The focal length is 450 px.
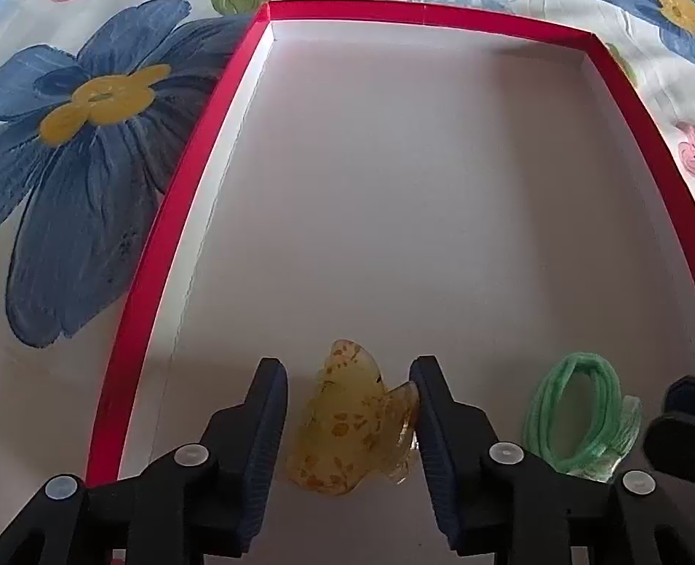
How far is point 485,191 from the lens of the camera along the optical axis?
0.188 metres

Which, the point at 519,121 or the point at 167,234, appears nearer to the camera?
the point at 167,234

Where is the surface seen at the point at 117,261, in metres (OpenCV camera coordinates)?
(-0.091, -0.008, 0.162)

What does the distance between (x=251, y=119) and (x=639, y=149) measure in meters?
0.201

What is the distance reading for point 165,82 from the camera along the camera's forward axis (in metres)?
0.215

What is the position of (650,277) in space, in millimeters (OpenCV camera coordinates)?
(133, 0, 164)

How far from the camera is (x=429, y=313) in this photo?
158 mm

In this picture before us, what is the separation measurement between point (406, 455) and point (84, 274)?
141 millimetres

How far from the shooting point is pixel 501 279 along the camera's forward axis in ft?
0.543

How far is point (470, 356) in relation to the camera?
0.491ft

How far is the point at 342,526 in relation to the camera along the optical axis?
120 millimetres

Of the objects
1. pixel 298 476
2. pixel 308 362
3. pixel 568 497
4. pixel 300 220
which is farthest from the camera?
pixel 300 220

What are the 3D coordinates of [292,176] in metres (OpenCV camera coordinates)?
(-0.024, -0.046, 0.192)

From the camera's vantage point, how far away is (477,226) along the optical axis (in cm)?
17.9

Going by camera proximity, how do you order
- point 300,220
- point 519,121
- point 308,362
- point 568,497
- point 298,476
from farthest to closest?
point 519,121 → point 300,220 → point 308,362 → point 298,476 → point 568,497

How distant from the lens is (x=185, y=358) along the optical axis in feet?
0.482

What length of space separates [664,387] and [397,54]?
0.742ft

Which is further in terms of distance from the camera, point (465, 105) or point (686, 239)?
point (465, 105)

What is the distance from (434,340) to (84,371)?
130 millimetres

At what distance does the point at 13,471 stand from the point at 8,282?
0.088 meters

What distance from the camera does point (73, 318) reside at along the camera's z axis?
0.155 meters

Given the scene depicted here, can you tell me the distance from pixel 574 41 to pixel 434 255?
192 mm

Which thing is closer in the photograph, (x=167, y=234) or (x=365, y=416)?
(x=365, y=416)
